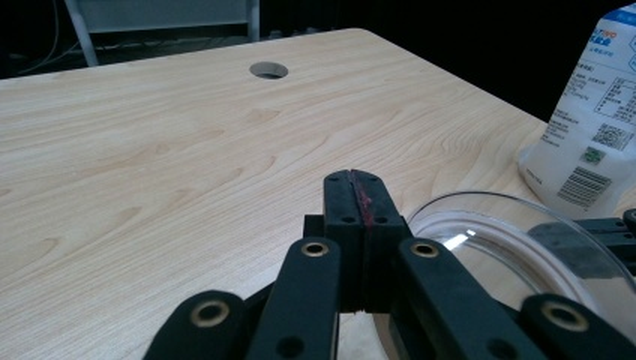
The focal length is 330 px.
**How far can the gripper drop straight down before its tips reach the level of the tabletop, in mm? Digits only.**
111

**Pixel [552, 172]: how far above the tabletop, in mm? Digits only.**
32

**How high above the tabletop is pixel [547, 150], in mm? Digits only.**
46

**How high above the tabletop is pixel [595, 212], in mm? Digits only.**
17

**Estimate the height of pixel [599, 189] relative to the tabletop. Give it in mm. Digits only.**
38

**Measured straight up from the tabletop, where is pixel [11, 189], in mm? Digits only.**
0

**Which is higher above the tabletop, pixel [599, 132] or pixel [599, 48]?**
pixel [599, 48]

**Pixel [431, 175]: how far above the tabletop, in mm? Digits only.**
0

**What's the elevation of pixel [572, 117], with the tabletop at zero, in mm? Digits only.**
78

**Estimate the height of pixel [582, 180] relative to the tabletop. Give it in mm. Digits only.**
39

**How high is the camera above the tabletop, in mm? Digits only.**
193

